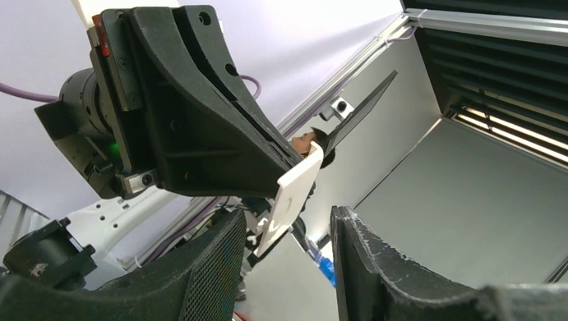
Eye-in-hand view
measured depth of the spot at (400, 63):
2.99 m
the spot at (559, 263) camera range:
2.40 m
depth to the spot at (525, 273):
2.45 m
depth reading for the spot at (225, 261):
0.10 m
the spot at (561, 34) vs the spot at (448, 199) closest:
the spot at (561, 34)
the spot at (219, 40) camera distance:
0.21 m
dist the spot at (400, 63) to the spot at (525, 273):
1.92 m
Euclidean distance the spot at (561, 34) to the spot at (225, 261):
0.78 m
